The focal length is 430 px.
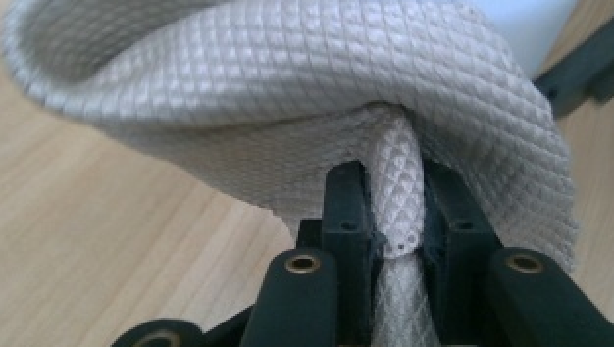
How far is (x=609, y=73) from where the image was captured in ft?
0.513

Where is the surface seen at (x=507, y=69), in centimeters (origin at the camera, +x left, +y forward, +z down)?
(-4.2, 8.6, -2.2)

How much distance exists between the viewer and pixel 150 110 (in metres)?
0.092

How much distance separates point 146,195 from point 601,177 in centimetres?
21.5

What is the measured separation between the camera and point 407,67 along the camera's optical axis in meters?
0.080

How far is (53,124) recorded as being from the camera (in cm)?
23.3

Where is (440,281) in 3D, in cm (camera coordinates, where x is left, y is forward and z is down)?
(-2.4, 7.6, 2.0)

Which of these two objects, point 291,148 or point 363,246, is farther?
point 291,148

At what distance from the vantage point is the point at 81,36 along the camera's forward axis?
9.6 cm

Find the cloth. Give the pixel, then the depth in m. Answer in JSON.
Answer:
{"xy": [303, 85], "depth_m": 0.093}

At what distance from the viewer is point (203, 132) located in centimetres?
11.8

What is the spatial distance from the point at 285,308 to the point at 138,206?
16.4 cm

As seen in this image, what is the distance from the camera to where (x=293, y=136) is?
10.0 centimetres

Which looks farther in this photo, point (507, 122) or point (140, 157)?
point (140, 157)

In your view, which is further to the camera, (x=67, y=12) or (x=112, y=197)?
(x=112, y=197)

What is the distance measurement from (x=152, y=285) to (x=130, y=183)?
2.06 inches

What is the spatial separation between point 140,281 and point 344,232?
14.3 centimetres

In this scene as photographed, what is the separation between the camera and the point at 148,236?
20.0cm
